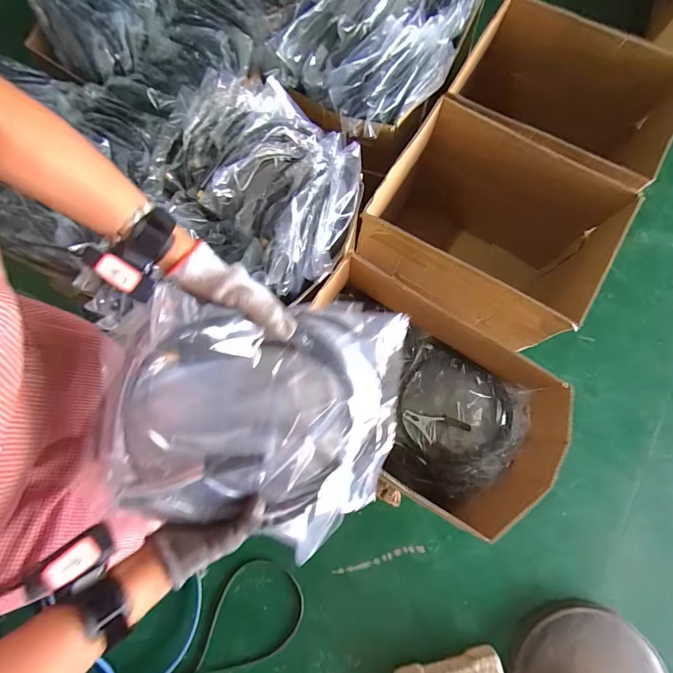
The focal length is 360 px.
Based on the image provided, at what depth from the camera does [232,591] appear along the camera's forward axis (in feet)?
3.37

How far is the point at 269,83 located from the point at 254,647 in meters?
1.36

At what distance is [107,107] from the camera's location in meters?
0.74

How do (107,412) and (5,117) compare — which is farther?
(107,412)

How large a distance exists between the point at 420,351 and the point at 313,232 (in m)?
0.38

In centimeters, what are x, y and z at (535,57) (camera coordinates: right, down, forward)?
(51.1, -71.6, 93.6)

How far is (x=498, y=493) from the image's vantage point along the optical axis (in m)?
0.69

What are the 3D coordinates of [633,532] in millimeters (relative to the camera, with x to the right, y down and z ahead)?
(837, 551, 1024)

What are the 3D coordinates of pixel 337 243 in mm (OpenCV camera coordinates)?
(3, -191, 748)

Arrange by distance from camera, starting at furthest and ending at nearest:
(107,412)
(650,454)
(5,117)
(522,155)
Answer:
(650,454) → (522,155) → (107,412) → (5,117)

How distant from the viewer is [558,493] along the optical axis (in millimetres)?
1105

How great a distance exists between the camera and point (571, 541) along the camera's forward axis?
3.496ft

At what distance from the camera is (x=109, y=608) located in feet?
1.03

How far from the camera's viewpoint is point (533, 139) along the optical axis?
2.544 feet

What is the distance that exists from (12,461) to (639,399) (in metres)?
1.52

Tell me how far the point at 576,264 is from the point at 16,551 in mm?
1197

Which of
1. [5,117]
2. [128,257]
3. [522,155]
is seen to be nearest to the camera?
[5,117]

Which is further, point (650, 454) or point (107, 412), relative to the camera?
point (650, 454)

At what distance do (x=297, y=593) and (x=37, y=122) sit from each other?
117.5 centimetres

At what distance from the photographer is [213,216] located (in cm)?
71.2

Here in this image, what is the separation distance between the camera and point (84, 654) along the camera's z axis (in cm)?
29.5

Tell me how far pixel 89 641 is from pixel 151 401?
0.20m

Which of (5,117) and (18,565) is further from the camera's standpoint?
(18,565)
